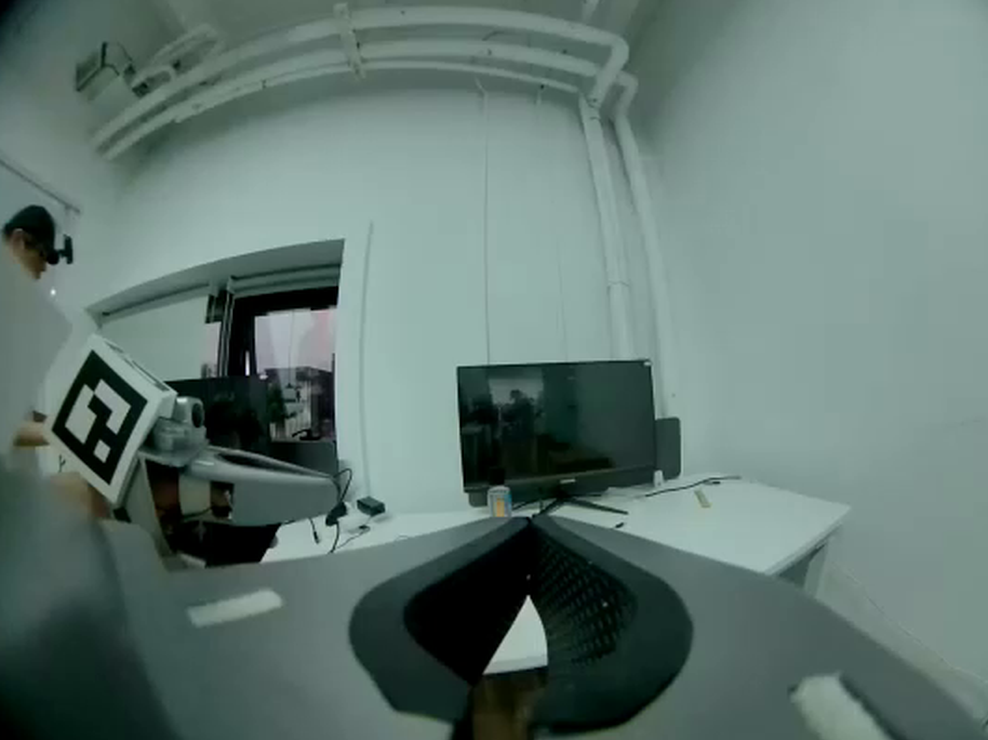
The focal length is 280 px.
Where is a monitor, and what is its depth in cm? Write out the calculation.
Position in the image: (555, 428)
Edges: (554, 363), (560, 486)
Apparent span = sqrt((560 - 554)^2 + (486 - 363)^2) = 123 px
Actual span ≈ 36.3 cm
Distance from the camera = focal length * actual span / apparent span = 280 * 36.3 / 123 = 82.6 cm
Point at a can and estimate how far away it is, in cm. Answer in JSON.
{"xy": [501, 499], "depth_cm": 61.4}
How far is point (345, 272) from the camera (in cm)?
91.0
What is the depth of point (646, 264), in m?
1.163
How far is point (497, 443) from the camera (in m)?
0.776
